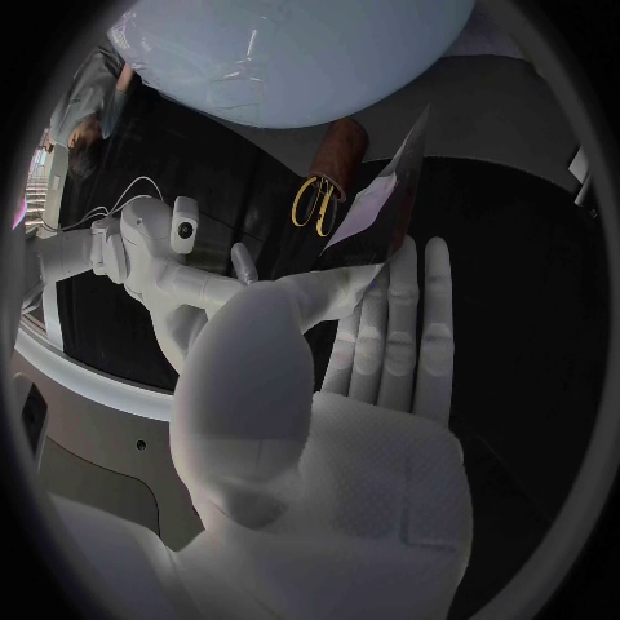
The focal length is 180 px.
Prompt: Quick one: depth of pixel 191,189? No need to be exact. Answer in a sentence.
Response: Pixel 191,189 sits 77 cm from the camera.

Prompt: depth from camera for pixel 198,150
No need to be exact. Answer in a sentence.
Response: The distance between the lens and pixel 198,150 is 70 cm.

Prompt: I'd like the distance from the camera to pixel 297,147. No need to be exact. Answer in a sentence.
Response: From the lens, pixel 297,147 is about 41 cm away.

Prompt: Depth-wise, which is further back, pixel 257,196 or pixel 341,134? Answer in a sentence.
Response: Of pixel 257,196 and pixel 341,134, the more remote from the camera is pixel 257,196.

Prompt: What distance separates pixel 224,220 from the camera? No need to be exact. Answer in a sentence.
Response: The camera is separated from pixel 224,220 by 94 cm.

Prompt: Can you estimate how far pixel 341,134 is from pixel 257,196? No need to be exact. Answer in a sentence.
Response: In the real scene, pixel 257,196 and pixel 341,134 are separated by 89 cm, point to point.

